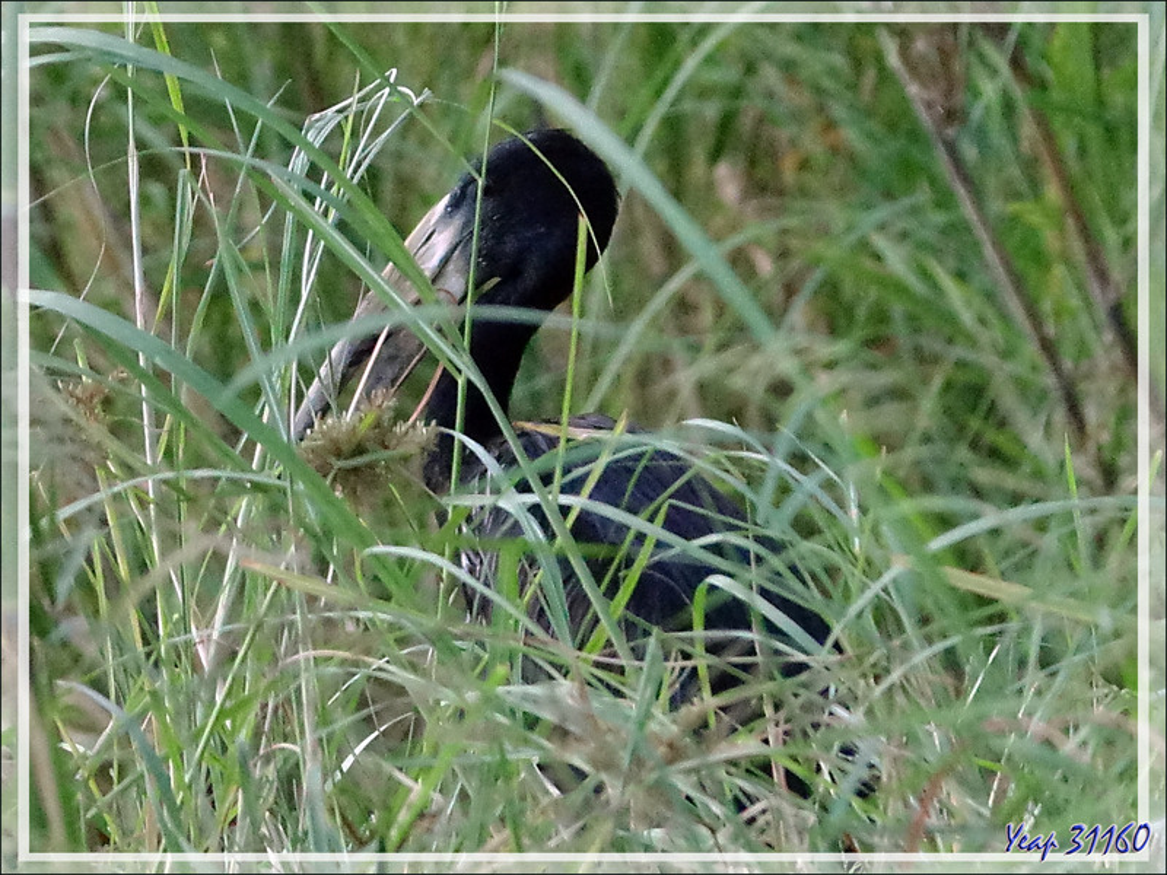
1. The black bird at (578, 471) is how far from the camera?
46.2in.
